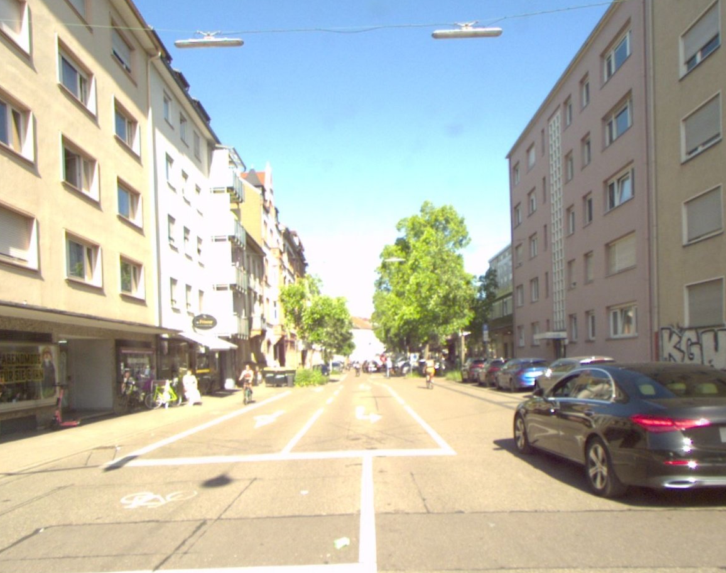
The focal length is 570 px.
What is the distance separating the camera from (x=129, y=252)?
68.6 ft

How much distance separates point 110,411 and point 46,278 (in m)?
5.39

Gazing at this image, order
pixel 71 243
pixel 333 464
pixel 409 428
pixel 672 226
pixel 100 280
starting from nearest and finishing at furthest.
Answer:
pixel 333 464
pixel 409 428
pixel 71 243
pixel 100 280
pixel 672 226

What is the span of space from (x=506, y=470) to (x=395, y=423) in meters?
6.43

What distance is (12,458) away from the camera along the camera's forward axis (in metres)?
10.4

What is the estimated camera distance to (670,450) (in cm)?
474

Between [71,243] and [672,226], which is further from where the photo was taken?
[672,226]

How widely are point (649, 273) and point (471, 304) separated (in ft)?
72.4

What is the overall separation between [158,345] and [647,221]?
1946 cm

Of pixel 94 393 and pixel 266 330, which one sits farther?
pixel 266 330

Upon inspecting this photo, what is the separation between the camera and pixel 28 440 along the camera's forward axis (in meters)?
13.0

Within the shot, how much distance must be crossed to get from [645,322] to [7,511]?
71.1 ft

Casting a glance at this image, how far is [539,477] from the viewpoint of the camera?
7676 millimetres

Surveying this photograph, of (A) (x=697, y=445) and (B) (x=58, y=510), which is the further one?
(B) (x=58, y=510)

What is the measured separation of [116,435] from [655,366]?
18.6m

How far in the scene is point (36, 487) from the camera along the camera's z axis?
811 centimetres

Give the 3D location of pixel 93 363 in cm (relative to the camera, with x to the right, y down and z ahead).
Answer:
(-897, 259, 1849)

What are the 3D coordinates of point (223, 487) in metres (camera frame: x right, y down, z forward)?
(-1.95, 2.78, 7.52)

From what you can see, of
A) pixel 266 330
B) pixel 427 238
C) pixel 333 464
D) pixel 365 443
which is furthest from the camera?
pixel 427 238

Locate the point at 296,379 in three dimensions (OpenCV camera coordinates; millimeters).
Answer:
(-4685, 6542, 39104)

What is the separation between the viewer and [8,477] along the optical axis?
29.1ft

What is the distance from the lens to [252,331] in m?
41.8

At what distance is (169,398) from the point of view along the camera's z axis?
21.4 meters
